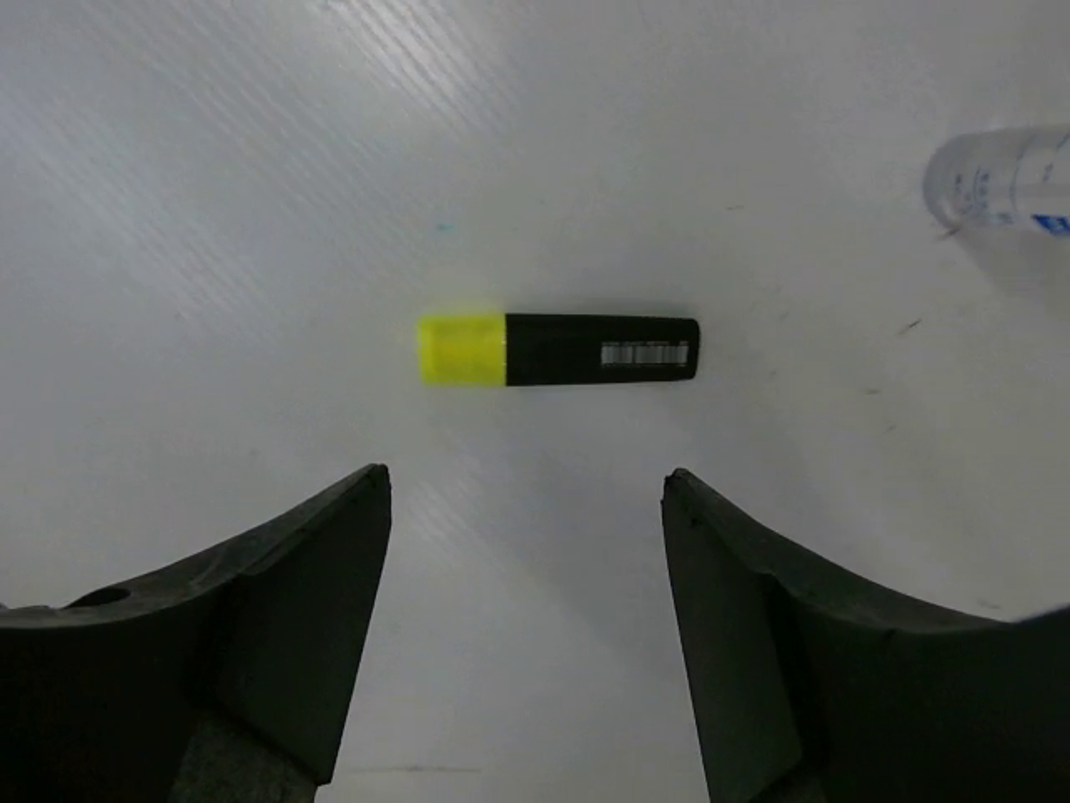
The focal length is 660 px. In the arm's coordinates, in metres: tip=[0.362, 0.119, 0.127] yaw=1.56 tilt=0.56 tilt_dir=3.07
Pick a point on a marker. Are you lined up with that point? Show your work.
Marker: pixel (499, 350)
Going straight down, the gripper lands at: (525, 367)
Gap right in the picture ~ -0.010 m
Gap up in the picture ~ 0.006 m
Picture right, in the arm's axes = (cos(yaw), sin(yaw)) = (cos(1.56), sin(1.56)) = (0.011, 1.000)
Picture up, in the arm's axes = (-sin(yaw), cos(yaw)) = (-1.000, 0.011)
Move = gap right * picture right + gap up * picture up = -0.010 * (0.011, 1.000) + 0.006 * (-1.000, 0.011) = (-0.006, -0.010) m
Goal = tip + move = (0.362, 0.119) + (-0.006, -0.010) = (0.356, 0.109) m
Distance to move = sqrt((-0.006)**2 + (-0.010)**2) = 0.012 m
Lined up (within 0.02 m)? 0.012 < 0.02, so yes
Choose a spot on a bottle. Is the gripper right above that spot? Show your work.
Bottle: pixel (997, 179)
Going straight down, the gripper lands at: (525, 367)
Gap right in the picture ~ 0.148 m
Gap up in the picture ~ 0.066 m
Picture right, in the arm's axes = (cos(yaw), sin(yaw)) = (cos(1.56), sin(1.56)) = (0.011, 1.000)
Picture up, in the arm's axes = (-sin(yaw), cos(yaw)) = (-1.000, 0.011)
Move = gap right * picture right + gap up * picture up = 0.148 * (0.011, 1.000) + 0.066 * (-1.000, 0.011) = (-0.064, 0.149) m
Goal = tip + move = (0.362, 0.119) + (-0.064, 0.149) = (0.298, 0.268) m
Distance to move = sqrt((-0.064)**2 + 0.149**2) = 0.162 m
Lined up (within 0.02 m)? 0.162 >= 0.02, so no
